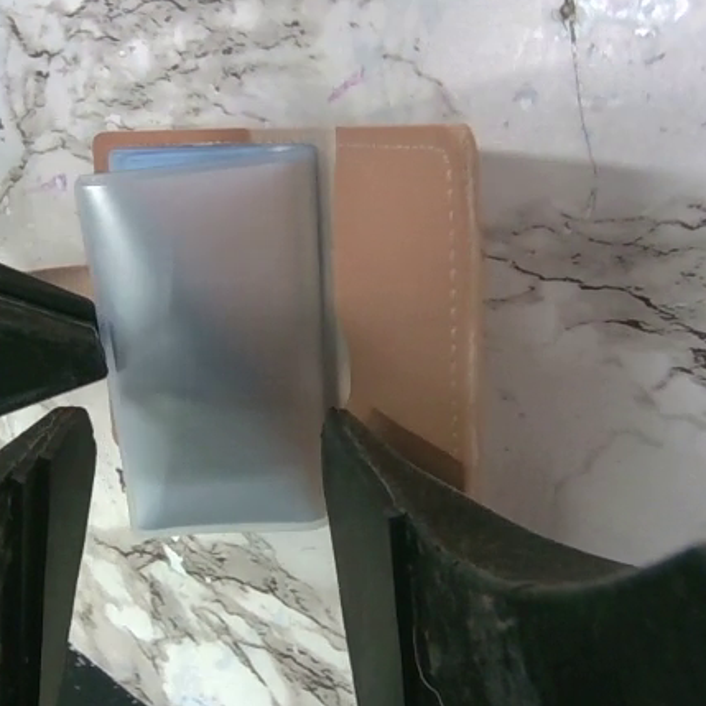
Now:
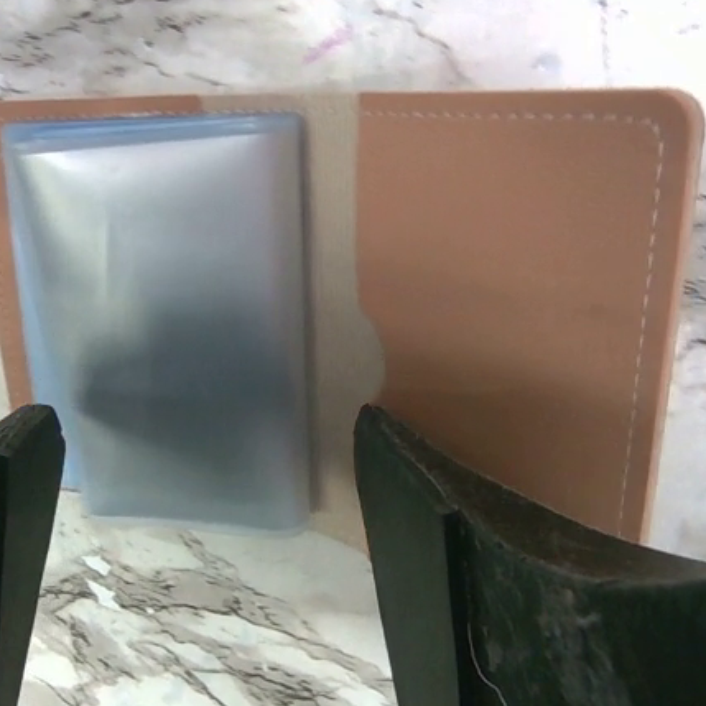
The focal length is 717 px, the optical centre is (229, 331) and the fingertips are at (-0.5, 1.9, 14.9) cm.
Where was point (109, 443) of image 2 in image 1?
[160, 441]
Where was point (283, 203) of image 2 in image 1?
[297, 221]
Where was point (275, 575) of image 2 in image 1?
[304, 561]
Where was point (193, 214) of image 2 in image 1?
[221, 232]
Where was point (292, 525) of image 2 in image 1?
[313, 518]
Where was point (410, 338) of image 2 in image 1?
[372, 348]
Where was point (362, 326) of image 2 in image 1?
[342, 336]
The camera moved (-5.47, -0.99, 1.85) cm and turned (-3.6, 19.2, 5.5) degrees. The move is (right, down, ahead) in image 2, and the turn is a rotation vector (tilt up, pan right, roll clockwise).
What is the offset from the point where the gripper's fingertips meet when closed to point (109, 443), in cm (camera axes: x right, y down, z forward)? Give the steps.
Match in image 1: (160, 441)
Lens distortion: small
Corrected for the turn = (160, 441) rotated by (3.6, -19.2, -5.5) degrees = (-88, 422)
Disparity in x = -88 − 109 = -197 px
Pixels from centre = -88 − 229 = -317 px
Depth = (focal length × move right − pixels from centre × move ahead) / disparity = (717 × (-5.47) − (-317) × 1.85) / (-197) = (-3921.99 − (-586.45)) / (-197) = -3335.54 / (-197) = 16.9 cm
Right of the camera = (x − centre x) × depth / focal length = (109 − 229) × 16.9 / 717 = -2.8 cm
Down from the camera = (y − centre y) × depth / focal length = (443 − 331) × 16.9 / 717 = 2.6 cm
Offset = (right, down, depth) − fingertips = (-2.8, 2.6, 16.9) − (-0.5, 1.9, 14.9) = (-2.3, 0.7, 2.0) cm
Between the fingers? no
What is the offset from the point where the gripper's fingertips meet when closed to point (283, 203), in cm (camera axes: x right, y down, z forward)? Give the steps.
Match in image 1: (297, 221)
Lens distortion: small
Corrected for the turn = (297, 221) rotated by (3.6, -19.2, -5.5) degrees = (39, 176)
Disparity in x = 39 − 283 = -244 px
Pixels from centre = 39 − 229 = -190 px
Depth = (focal length × move right − pixels from centre × move ahead) / disparity = (717 × (-5.47) − (-190) × 1.85) / (-244) = (-3921.99 − (-351.5)) / (-244) = -3570.49 / (-244) = 14.6 cm
Right of the camera = (x − centre x) × depth / focal length = (283 − 229) × 14.6 / 717 = 1.1 cm
Down from the camera = (y − centre y) × depth / focal length = (203 − 331) × 14.6 / 717 = -2.6 cm
Offset = (right, down, depth) − fingertips = (1.1, -2.6, 14.6) − (-0.5, 1.9, 14.9) = (1.6, -4.5, -0.3) cm
Between the fingers? no
